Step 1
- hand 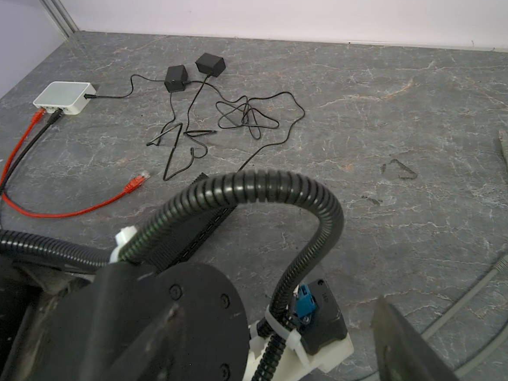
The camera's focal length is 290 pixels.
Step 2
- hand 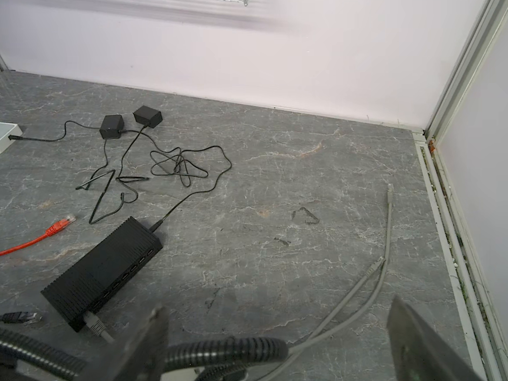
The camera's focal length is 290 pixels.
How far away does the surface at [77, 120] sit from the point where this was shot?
The depth of the surface at [77, 120] is 69.6 cm.
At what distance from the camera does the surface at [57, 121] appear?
Measured from the camera, the surface at [57, 121] is 69.3 cm away.
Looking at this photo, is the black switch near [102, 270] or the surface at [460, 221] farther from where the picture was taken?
Checking the black switch near [102, 270] against the surface at [460, 221], the farther from the camera turns out to be the surface at [460, 221].
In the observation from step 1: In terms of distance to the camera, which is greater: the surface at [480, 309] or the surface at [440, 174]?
Of the surface at [480, 309] and the surface at [440, 174], the camera is farther from the surface at [440, 174].
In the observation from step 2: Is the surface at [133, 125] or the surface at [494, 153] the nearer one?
Of the surface at [133, 125] and the surface at [494, 153], nearest the camera position is the surface at [494, 153].
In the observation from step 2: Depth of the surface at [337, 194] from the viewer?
The surface at [337, 194] lies at roughly 55.2 cm from the camera.
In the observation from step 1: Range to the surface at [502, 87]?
Looking through the camera, the surface at [502, 87] is about 44.7 cm away.
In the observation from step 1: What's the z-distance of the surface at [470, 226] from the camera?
The depth of the surface at [470, 226] is 35.4 cm.
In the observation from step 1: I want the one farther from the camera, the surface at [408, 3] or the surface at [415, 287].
Between the surface at [408, 3] and the surface at [415, 287], the one lying at greater depth is the surface at [408, 3].
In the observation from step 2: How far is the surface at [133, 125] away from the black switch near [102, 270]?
Going straight from the surface at [133, 125] to the black switch near [102, 270] covers 35.2 cm.
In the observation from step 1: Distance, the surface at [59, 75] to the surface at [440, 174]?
Between the surface at [59, 75] and the surface at [440, 174], the distance is 82.9 cm.
